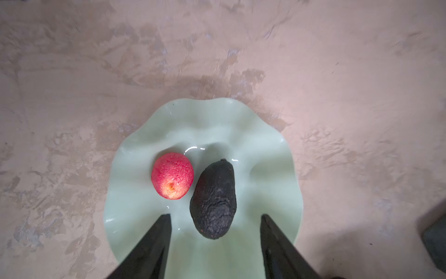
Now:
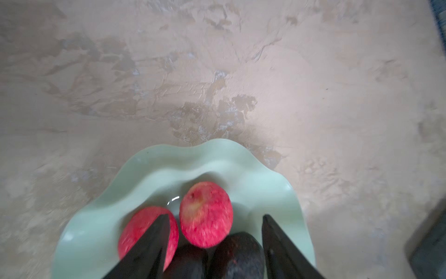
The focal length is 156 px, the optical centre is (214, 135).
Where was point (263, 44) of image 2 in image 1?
[273, 23]
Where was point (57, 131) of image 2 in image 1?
[110, 96]
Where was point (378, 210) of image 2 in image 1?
[387, 182]
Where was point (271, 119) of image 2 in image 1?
[278, 90]
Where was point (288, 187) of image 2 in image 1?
[282, 140]
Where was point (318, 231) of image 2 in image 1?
[319, 193]
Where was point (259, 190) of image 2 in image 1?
[260, 143]
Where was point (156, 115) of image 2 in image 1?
[179, 85]
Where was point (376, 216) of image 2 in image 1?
[384, 187]
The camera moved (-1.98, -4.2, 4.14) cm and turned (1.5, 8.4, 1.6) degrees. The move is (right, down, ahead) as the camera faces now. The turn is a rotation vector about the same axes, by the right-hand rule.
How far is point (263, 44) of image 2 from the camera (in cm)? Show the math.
Match in image 1: (273, 23)
Lens distortion: small, but non-square pixels can throw off triangulation
Estimated depth ≈ 24.4 cm
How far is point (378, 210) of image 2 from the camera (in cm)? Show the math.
Match in image 1: (387, 182)
Lens distortion: small, but non-square pixels can throw off triangulation
Estimated depth ≈ 25.6 cm
